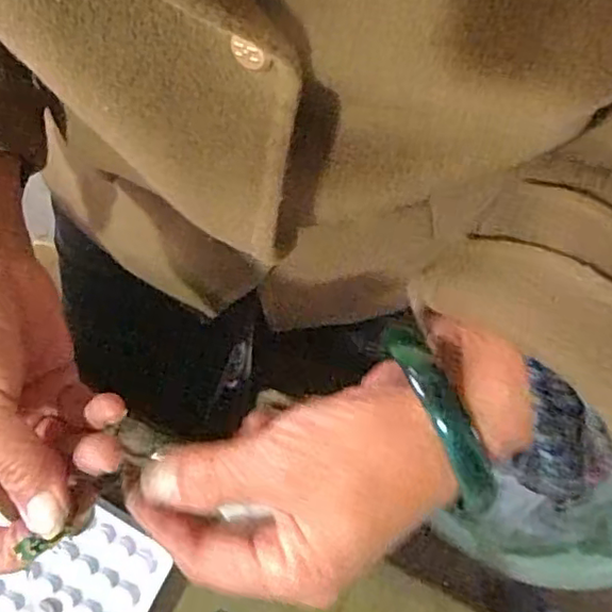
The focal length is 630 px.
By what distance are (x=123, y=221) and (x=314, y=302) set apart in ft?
0.454

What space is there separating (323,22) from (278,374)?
43.1 cm

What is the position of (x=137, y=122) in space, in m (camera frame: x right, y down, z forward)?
(-0.056, -0.061, 0.200)

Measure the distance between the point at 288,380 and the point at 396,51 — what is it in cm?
42.7

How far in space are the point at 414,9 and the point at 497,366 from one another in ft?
0.414

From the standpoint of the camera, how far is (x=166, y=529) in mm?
256

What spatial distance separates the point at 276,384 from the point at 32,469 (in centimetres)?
36.9

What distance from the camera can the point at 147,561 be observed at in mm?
319

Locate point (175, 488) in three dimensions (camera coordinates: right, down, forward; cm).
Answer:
(-5.2, 6.8, 24.9)

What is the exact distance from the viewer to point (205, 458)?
0.811 feet

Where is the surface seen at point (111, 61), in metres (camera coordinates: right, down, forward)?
(-0.064, -0.080, 0.192)

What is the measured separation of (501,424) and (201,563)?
0.120m

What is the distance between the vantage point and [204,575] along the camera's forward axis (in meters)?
0.250

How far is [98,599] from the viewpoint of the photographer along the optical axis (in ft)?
1.027

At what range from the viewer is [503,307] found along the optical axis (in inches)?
9.72

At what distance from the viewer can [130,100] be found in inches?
7.75

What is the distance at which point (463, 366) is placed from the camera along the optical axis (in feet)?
0.819

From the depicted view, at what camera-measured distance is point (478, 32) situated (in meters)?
0.182
